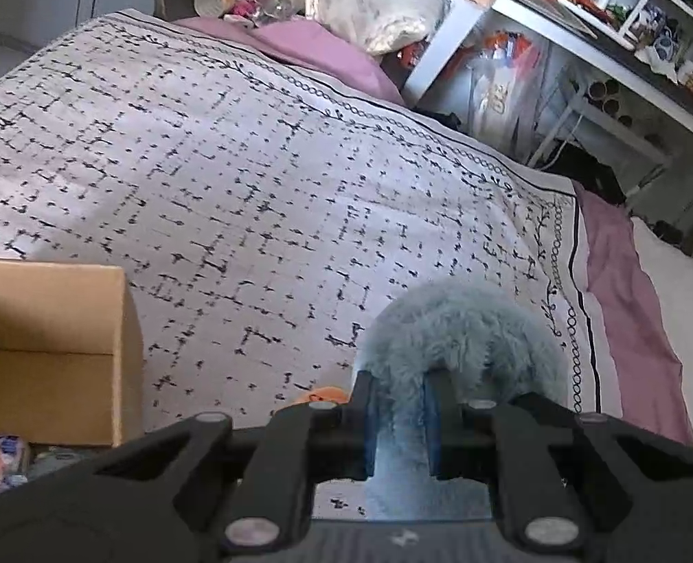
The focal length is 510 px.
<question>How much extra depth does the spot at pixel x=139, y=373 have over the spot at pixel x=197, y=489, in cm? Round it. Answer in JSON.</question>
<answer>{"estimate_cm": 22}</answer>
<question>How much extra depth does the spot at pixel x=626, y=200 have over the spot at pixel x=428, y=206, in cm? Round it. Answer in JSON.</question>
<answer>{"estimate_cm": 49}</answer>
<question>How much extra depth does the spot at pixel x=325, y=87 have over the spot at pixel x=163, y=99, in cm? Round it. Answer in JSON.</question>
<answer>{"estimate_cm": 13}</answer>
<question>Quick one: depth of the spot at pixel x=84, y=242, in cm? Round it. Answer in JSON.</question>
<answer>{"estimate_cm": 38}</answer>
